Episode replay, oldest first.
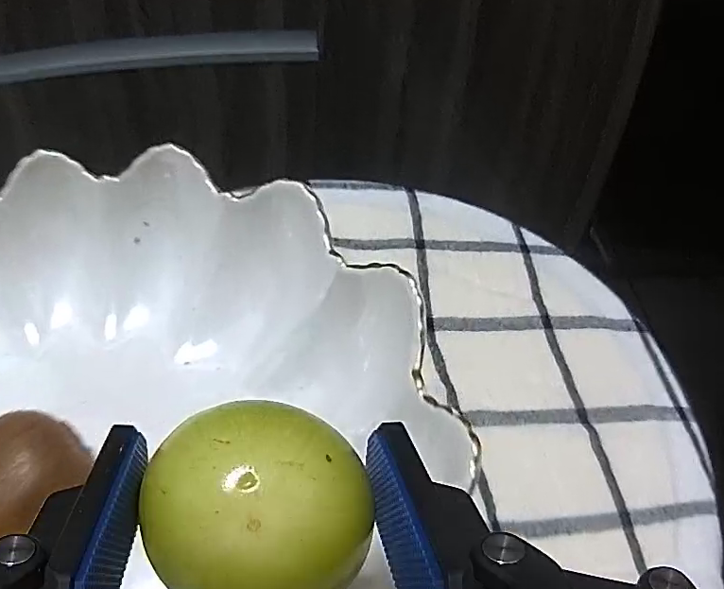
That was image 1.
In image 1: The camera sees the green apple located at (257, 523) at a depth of 91 millimetres.
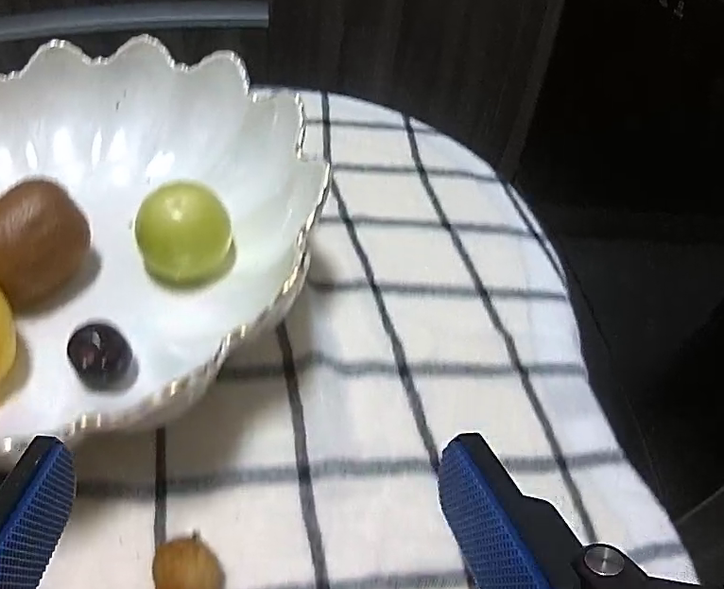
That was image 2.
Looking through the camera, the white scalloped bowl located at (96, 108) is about 339 millimetres away.
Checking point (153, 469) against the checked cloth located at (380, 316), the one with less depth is point (153, 469).
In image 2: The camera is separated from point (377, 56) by 784 millimetres.
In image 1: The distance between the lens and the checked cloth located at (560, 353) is 282 millimetres.
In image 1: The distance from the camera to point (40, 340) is 244 millimetres.
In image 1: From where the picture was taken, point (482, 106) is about 703 millimetres away.
